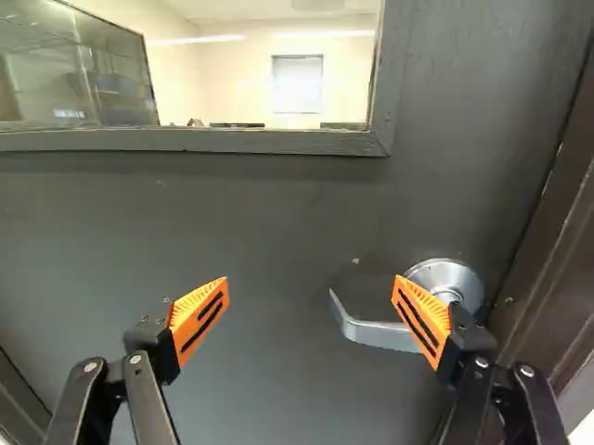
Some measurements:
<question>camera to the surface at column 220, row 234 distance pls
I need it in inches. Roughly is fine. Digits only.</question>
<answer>10</answer>
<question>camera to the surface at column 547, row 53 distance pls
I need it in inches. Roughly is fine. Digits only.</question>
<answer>6</answer>
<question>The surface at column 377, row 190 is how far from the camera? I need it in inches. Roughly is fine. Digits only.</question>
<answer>8</answer>
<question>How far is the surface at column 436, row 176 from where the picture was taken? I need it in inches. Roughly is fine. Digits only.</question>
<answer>8</answer>
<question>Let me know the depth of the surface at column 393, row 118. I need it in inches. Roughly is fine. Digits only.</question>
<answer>7</answer>
